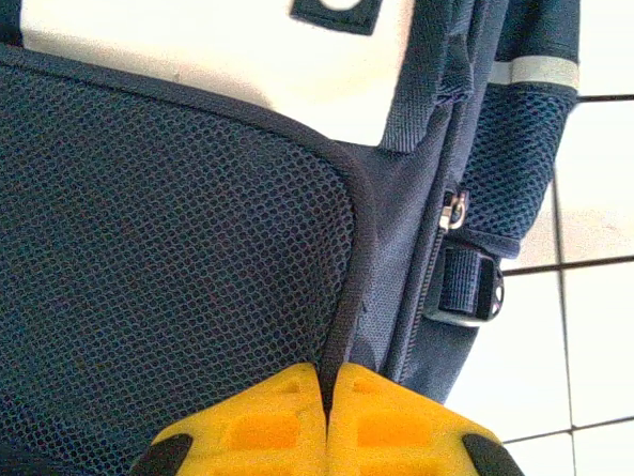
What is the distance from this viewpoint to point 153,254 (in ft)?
0.392

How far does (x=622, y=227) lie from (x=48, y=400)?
1.004 feet

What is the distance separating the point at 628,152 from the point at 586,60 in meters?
0.062

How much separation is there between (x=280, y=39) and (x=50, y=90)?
0.072 metres

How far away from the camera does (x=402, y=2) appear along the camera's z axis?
137mm

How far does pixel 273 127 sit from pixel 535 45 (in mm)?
134

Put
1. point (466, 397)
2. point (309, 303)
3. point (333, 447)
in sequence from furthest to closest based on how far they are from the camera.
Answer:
point (466, 397), point (309, 303), point (333, 447)

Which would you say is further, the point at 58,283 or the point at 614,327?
the point at 614,327

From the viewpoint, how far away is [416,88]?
13.8 centimetres

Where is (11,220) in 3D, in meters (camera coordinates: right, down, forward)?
(-0.092, -0.005, 0.125)

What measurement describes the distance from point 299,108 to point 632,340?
262mm

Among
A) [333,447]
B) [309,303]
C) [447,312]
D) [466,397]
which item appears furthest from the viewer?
[466,397]

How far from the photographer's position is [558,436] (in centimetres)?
25.7

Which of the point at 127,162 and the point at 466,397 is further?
the point at 466,397

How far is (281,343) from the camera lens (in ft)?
0.368

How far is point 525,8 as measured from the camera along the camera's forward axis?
18.3cm

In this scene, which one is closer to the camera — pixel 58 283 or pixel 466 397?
pixel 58 283

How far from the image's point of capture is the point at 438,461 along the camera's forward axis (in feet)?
0.193

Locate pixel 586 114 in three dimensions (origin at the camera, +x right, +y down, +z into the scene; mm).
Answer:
(163, -75, 254)

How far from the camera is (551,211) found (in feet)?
0.827

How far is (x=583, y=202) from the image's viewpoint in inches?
10.06

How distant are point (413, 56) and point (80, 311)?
129 millimetres

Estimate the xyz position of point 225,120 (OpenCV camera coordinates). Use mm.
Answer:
(-26, -33, 120)
